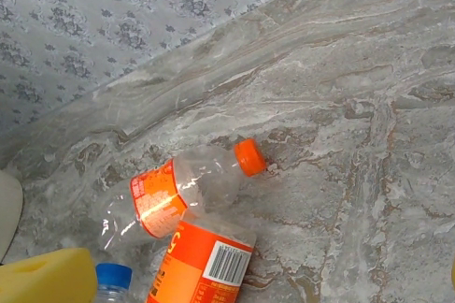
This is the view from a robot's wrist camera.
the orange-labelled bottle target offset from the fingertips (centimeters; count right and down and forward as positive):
-4.9, +12.3, +9.3
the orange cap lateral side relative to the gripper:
left
